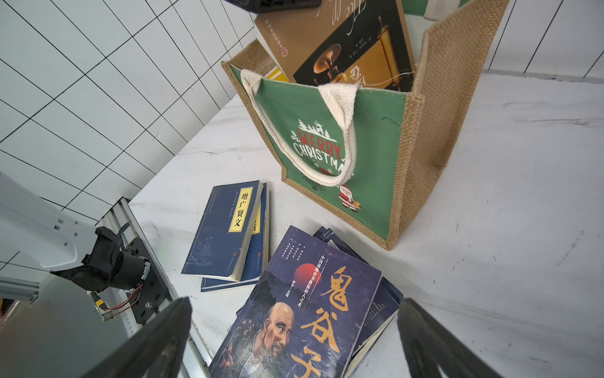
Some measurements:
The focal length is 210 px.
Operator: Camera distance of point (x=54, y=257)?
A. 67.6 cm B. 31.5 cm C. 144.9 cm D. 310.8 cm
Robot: B
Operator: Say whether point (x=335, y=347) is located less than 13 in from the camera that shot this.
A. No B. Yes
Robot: B
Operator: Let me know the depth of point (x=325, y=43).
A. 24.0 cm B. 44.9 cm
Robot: A
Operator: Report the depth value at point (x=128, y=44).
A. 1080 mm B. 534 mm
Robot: B
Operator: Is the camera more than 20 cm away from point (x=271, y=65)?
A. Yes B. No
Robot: A
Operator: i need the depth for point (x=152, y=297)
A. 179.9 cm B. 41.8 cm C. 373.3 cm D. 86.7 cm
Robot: B
